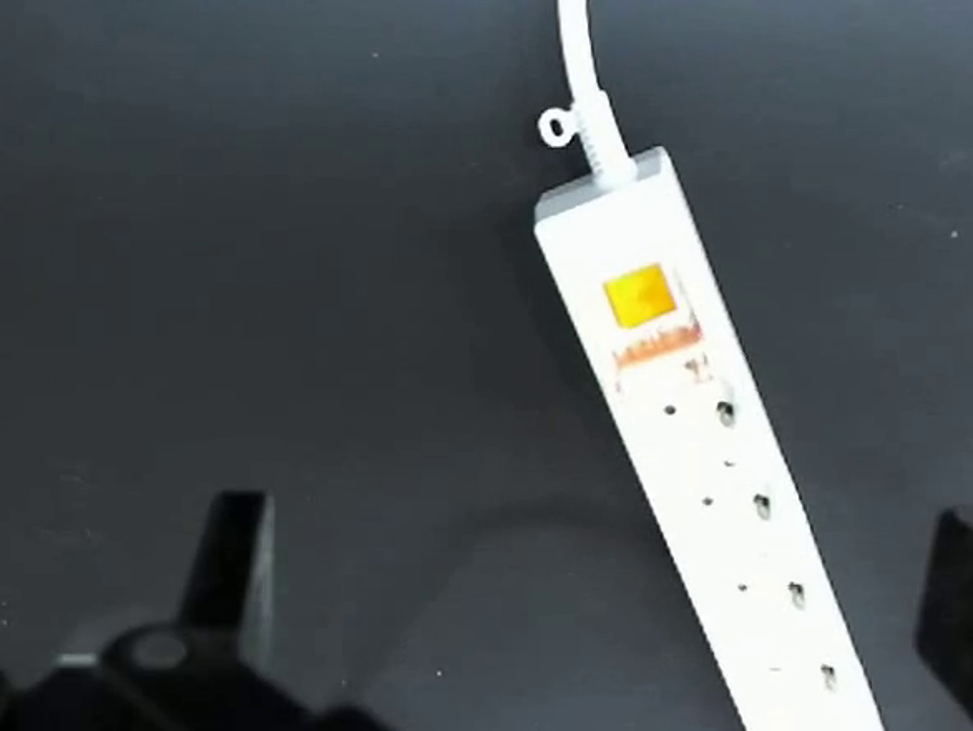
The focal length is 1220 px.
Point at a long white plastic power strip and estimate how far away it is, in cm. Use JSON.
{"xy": [733, 520], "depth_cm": 46.6}
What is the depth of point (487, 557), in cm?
53.0
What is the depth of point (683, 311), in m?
0.431
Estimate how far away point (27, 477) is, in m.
0.553
